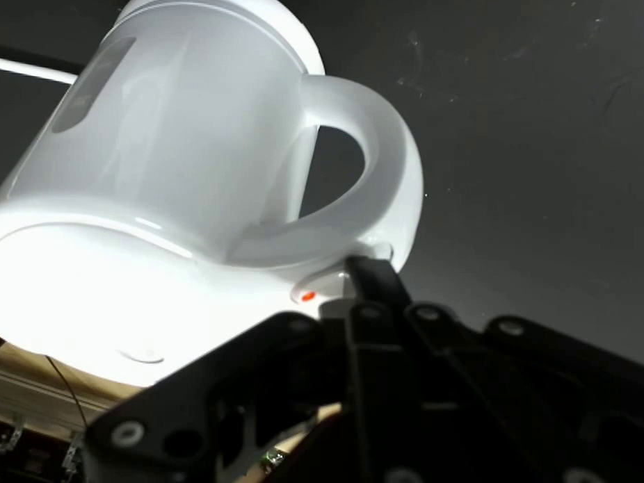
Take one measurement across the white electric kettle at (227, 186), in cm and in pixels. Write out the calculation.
Actual size ≈ 20.2 cm
Endpoints: (97, 374), (318, 57)
Size in pixels = √((318 − 97)² + (374 − 57)²) = 386 px
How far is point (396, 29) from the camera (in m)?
0.28
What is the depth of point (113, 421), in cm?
8.8
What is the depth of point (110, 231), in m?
0.17
